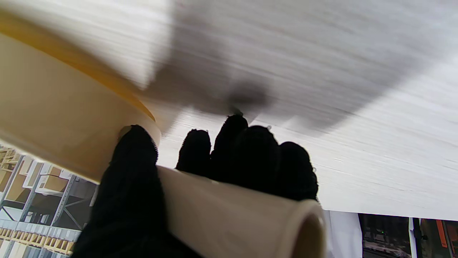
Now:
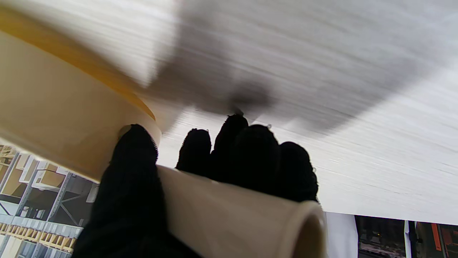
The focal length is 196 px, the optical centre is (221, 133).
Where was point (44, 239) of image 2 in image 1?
[49, 244]
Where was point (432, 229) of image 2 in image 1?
[437, 225]
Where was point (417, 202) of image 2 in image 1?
[421, 199]
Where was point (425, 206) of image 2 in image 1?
[430, 203]
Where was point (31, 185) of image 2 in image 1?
[35, 190]
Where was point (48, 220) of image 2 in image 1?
[52, 224]
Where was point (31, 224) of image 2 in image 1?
[35, 230]
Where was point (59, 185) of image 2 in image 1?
[62, 190]
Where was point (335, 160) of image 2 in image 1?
[339, 159]
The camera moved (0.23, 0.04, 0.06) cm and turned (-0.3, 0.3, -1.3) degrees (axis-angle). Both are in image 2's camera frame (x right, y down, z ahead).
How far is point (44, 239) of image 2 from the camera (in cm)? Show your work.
In image 1: (49, 244)
Lens distortion: small
Corrected for the turn = (49, 244) rotated by (0.3, -0.3, 1.3) degrees = (45, 239)
Disparity in x = 45 - 44 = 1 px, too small to triangulate
Depth ≈ 62.5 cm
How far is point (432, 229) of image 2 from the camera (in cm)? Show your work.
In image 1: (437, 225)
Lens distortion: too large to triangulate
Depth ≈ 92.5 cm
